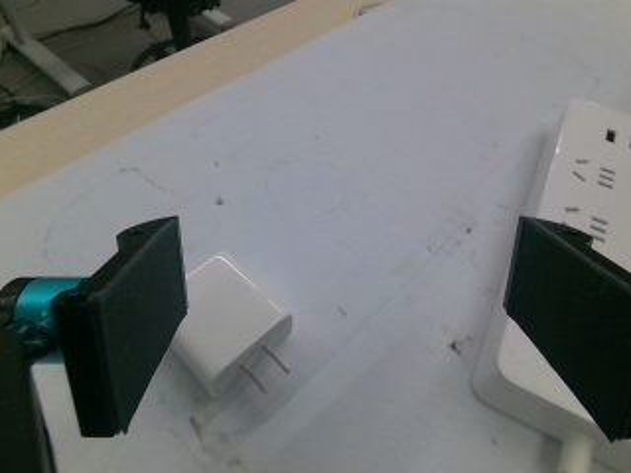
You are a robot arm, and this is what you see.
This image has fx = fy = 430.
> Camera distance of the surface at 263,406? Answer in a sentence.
The surface at 263,406 lies at roughly 19.0 centimetres from the camera.
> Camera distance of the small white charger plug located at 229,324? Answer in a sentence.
The small white charger plug located at 229,324 lies at roughly 18.5 centimetres from the camera.
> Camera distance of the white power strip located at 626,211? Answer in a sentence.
The white power strip located at 626,211 lies at roughly 23.0 centimetres from the camera.
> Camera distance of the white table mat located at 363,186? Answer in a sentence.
The white table mat located at 363,186 lies at roughly 27.2 centimetres from the camera.
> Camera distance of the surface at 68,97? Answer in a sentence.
The surface at 68,97 lies at roughly 126.7 centimetres from the camera.
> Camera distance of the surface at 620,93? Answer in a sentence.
The surface at 620,93 lies at roughly 34.6 centimetres from the camera.
